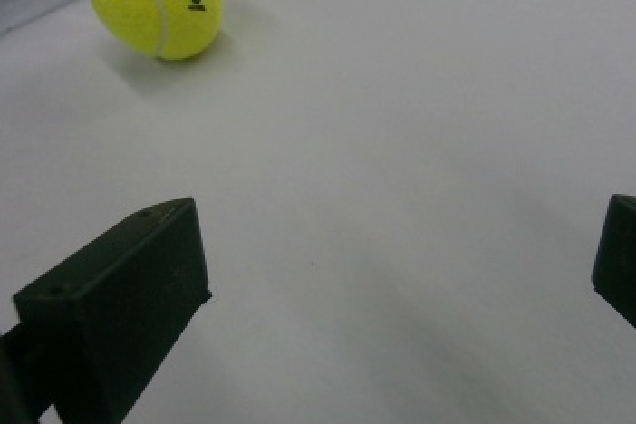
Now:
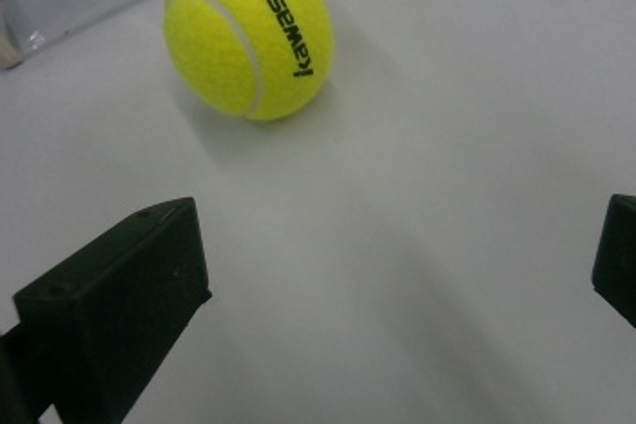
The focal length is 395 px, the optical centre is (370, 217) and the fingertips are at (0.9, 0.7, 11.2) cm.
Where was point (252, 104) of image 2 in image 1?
[161, 36]
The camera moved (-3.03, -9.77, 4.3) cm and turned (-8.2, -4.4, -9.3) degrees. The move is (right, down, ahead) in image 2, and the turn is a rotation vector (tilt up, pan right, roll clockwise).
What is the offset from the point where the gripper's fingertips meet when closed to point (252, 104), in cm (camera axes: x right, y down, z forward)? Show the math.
Same point in image 1: (161, 36)
Lens distortion: small
Corrected for the turn = (161, 36) rotated by (8.2, 4.4, 9.3) degrees = (220, -61)
Parallax in y = -61 − 104 = -165 px
Pixels from centre = -61 − 217 = -278 px
Depth = (focal length × move down − pixels from centre × move ahead) ÷ parallax = (395 × (-9.77) − (-278) × 4.3) ÷ (-165) = (-3859.15 − (-1195.4)) ÷ (-165) = -2663.75 ÷ (-165) = 16.1 cm
Right of the camera = (x − centre x) × depth ÷ focal length = (252 − 370) × 16.1 ÷ 395 = -4.8 cm
Down from the camera = (y − centre y) × depth ÷ focal length = (104 − 217) × 16.1 ÷ 395 = -4.6 cm
Offset = (right, down, depth) − fingertips = (-4.8, -4.6, 16.1) − (0.9, 0.7, 11.2) = (-5.7, -5.3, 4.9) cm
Between the fingers? no
